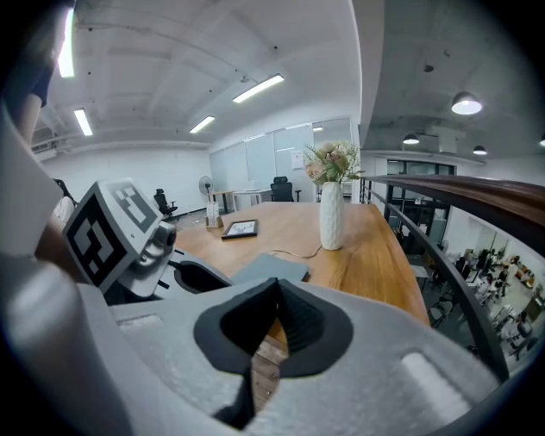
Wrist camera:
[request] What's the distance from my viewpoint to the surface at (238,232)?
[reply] approximately 0.59 m
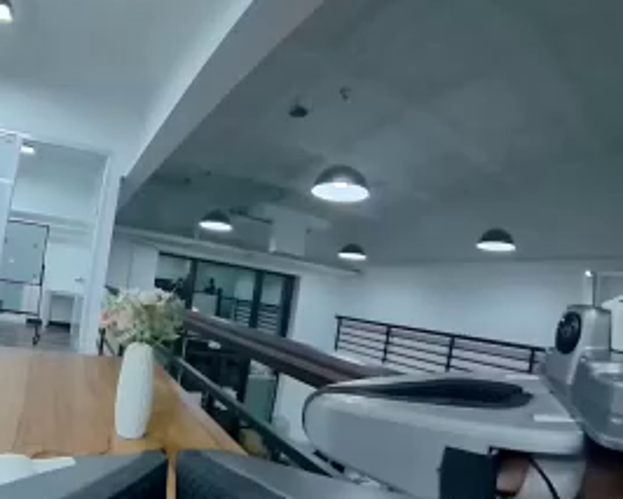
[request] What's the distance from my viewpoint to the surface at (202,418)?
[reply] approximately 0.82 m
